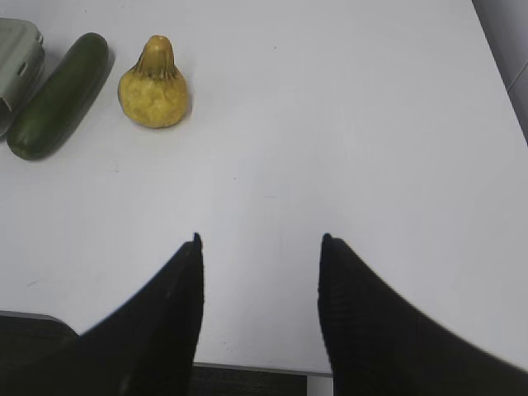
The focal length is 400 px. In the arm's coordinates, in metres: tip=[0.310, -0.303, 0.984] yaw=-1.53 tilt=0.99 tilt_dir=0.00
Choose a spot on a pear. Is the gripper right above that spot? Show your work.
Pear: at (154, 83)
Where the gripper would land: (238, 372)
Gap right in the image ≈ -0.085 m
Gap up in the image ≈ 0.244 m
Image right, in the arm's axes = (cos(yaw), sin(yaw)) = (cos(-1.53), sin(-1.53)) = (0.041, -0.999)
Image up, in the arm's axes = (-sin(yaw), cos(yaw)) = (0.999, 0.041)
Move = gap right * image right + gap up * image up = -0.085 * (0.041, -0.999) + 0.244 * (0.999, 0.041) = (0.240, 0.095) m
Goal = tip + move = (0.310, -0.303) + (0.240, 0.095) = (0.550, -0.208) m
Distance to move = sqrt(0.240^2 + 0.095^2) = 0.258 m
Lined up (within 0.02 m)? 0.258 >= 0.02, so no
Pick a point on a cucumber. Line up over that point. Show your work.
Cucumber: at (58, 98)
Where the gripper would land: (238, 372)
Gap right in the image ≈ -0.178 m
Gap up in the image ≈ 0.241 m
Image right, in the arm's axes = (cos(yaw), sin(yaw)) = (cos(-1.53), sin(-1.53)) = (0.041, -0.999)
Image up, in the arm's axes = (-sin(yaw), cos(yaw)) = (0.999, 0.041)
Move = gap right * image right + gap up * image up = -0.178 * (0.041, -0.999) + 0.241 * (0.999, 0.041) = (0.233, 0.188) m
Goal = tip + move = (0.310, -0.303) + (0.233, 0.188) = (0.543, -0.115) m
Distance to move = sqrt(0.233^2 + 0.188^2) = 0.299 m
Lined up already (within 0.02 m)? 0.299 >= 0.02, so no
